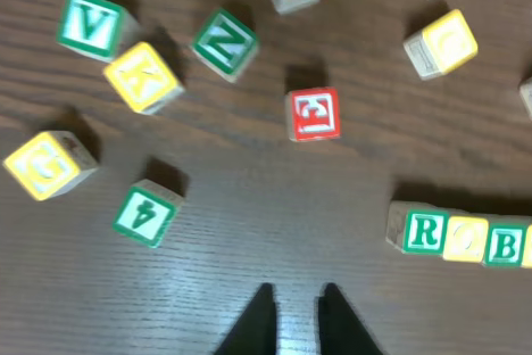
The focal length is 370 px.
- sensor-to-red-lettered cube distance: 9.0 in
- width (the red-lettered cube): 1.3 in
